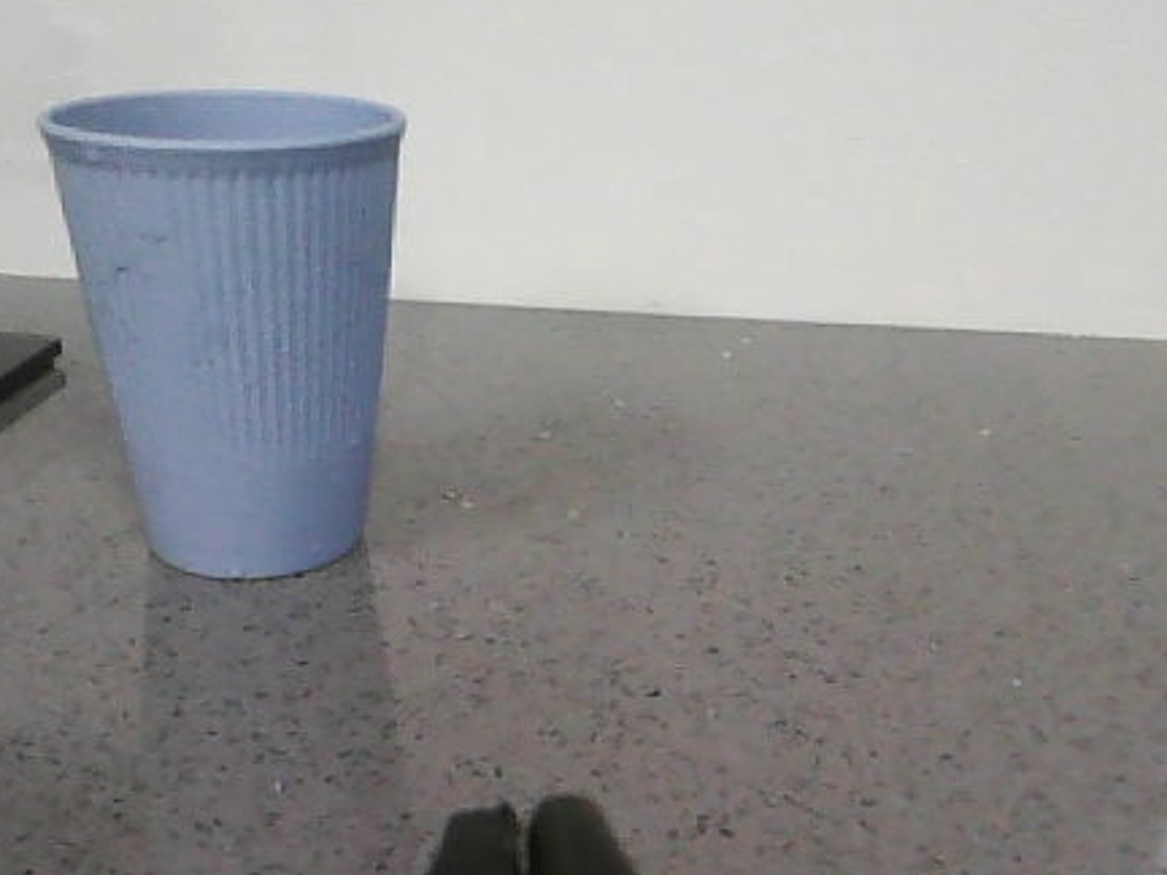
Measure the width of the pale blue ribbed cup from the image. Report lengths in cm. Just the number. 6.6
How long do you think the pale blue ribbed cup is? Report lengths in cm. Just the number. 11.9
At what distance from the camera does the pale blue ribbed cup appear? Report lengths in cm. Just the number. 27.1
